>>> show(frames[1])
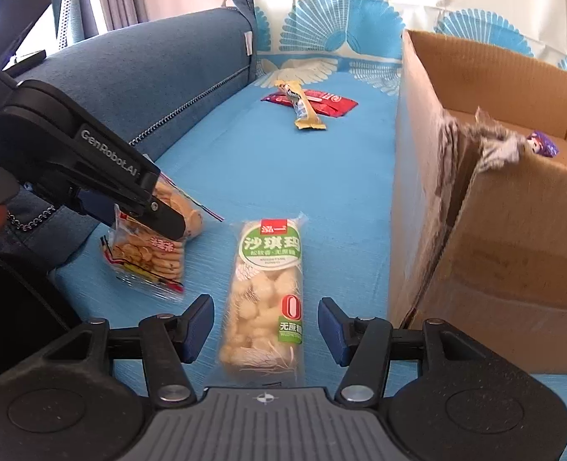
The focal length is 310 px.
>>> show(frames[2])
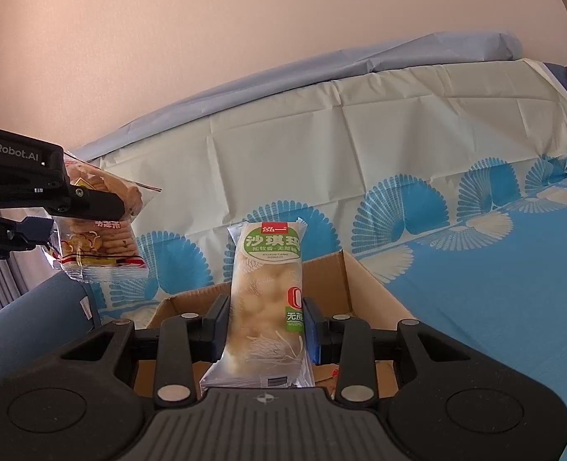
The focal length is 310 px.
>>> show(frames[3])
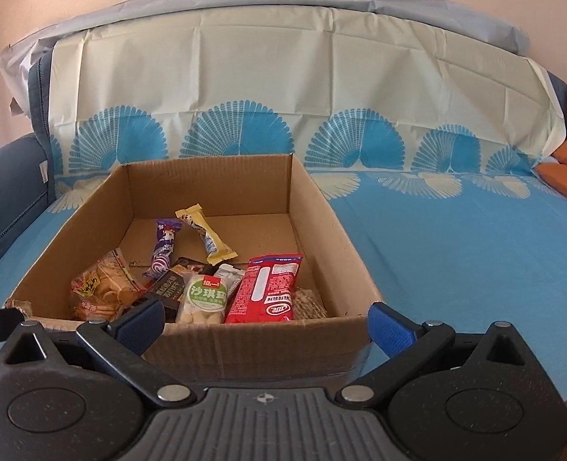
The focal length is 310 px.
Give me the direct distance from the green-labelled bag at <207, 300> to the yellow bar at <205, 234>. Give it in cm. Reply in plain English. Estimated: 14.3cm.
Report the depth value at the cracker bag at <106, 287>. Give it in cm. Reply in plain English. I'd estimate 26.5cm.
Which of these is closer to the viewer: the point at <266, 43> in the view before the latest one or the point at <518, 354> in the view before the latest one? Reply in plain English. The point at <518, 354> in the view before the latest one, by the look of it.
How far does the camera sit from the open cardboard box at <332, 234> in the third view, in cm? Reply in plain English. I'd estimate 28.3cm.
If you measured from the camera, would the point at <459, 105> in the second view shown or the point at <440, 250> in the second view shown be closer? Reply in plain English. That would be the point at <440, 250> in the second view shown.
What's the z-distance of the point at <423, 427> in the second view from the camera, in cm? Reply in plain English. The depth is 4.5cm.
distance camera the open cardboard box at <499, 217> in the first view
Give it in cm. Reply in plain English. The depth is 8.1cm.
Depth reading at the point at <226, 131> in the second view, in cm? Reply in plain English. Roughly 69.0cm.
